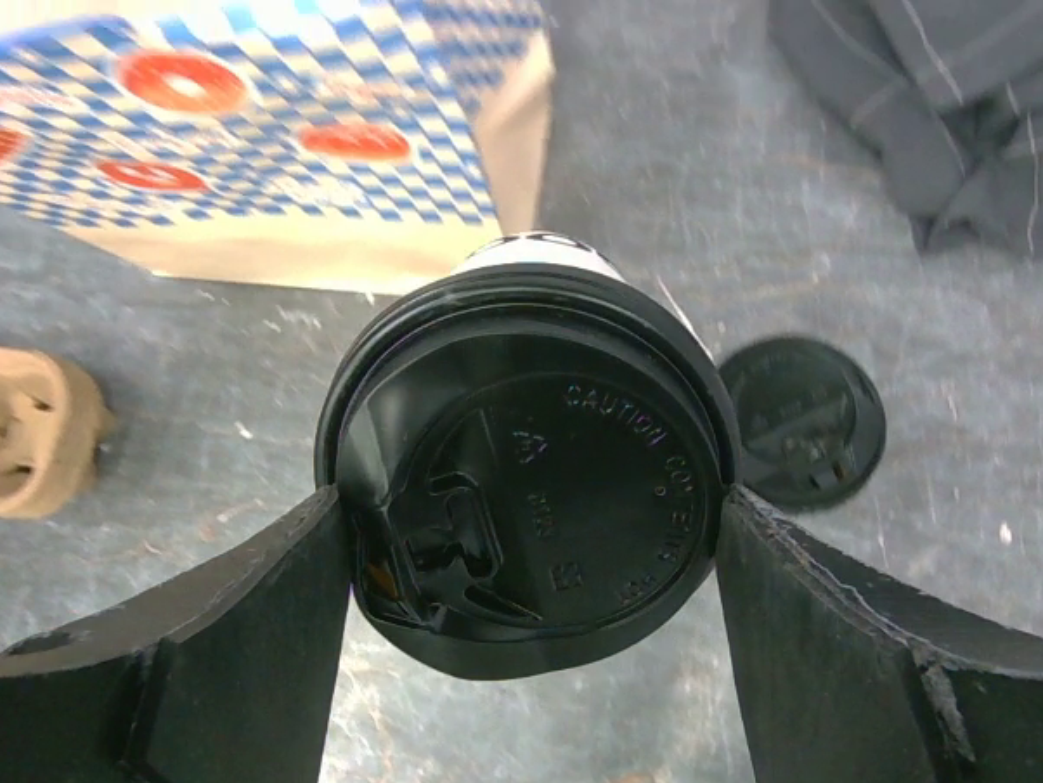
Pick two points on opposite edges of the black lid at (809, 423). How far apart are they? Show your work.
Actual size ≈ 8.4 cm
Opposite edges: (790, 336), (827, 506)
Apparent size = √((827 - 790)² + (506 - 336)²) = 174 px
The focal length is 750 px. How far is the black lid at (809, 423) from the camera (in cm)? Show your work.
Depth = focal length · actual size / apparent size = 750 · 8.4 / 174 = 36.2 cm
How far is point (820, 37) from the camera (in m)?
0.487
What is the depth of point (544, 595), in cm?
15.1
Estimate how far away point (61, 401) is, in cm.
46.7
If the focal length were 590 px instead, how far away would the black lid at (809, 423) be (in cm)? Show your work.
Depth = focal length · actual size / apparent size = 590 · 8.4 / 174 = 28.5 cm
